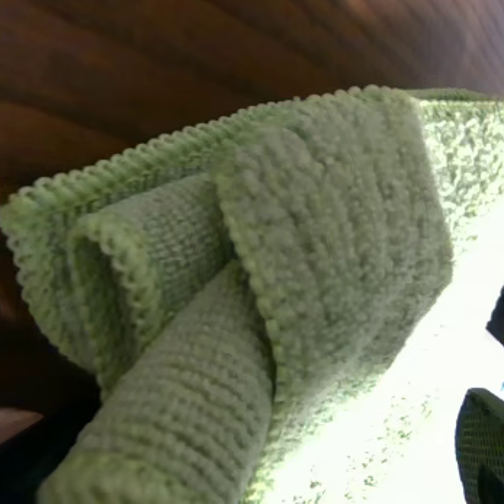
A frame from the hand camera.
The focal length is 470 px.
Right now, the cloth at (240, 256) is 4 centimeters from the gripper tips.
